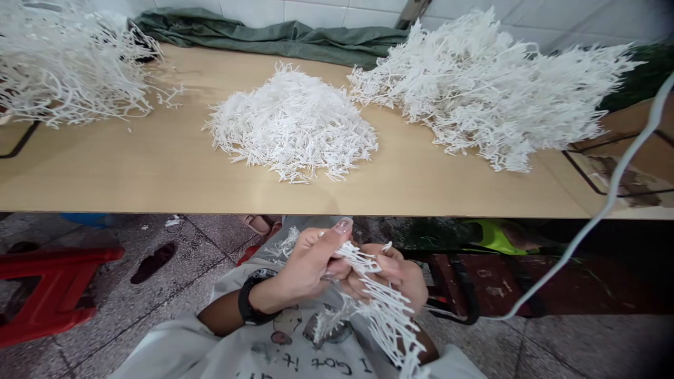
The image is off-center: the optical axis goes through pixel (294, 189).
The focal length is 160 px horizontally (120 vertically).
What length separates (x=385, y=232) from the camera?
3.466 ft

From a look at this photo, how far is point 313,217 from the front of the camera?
384 millimetres

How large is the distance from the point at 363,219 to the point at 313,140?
3.292 feet

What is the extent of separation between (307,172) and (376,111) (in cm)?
28.9

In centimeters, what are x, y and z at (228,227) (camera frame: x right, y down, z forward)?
(-39.2, 30.0, 97.8)

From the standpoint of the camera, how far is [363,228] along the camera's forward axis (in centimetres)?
103.7

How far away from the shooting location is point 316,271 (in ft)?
0.446

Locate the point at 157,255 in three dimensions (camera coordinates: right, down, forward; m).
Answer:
(-0.711, 0.451, 0.854)

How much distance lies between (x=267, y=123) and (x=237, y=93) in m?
0.111

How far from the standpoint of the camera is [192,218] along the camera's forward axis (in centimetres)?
99.9

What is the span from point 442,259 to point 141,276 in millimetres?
1273

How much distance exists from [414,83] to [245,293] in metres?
0.537

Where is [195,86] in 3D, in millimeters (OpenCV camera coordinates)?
(-218, -297, 361)

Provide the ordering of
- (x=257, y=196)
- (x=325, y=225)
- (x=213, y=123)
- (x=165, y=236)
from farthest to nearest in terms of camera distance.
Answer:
(x=165, y=236), (x=325, y=225), (x=213, y=123), (x=257, y=196)

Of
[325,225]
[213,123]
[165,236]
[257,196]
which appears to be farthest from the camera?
[165,236]

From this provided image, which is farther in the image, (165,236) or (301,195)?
(165,236)

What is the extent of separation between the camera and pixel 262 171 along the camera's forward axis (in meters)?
0.276

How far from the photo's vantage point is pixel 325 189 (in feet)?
0.898

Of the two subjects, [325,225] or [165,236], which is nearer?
[325,225]

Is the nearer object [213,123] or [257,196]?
[257,196]

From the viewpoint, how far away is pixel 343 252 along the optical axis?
0.452 ft

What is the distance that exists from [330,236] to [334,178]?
0.170 metres

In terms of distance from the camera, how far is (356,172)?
0.980ft
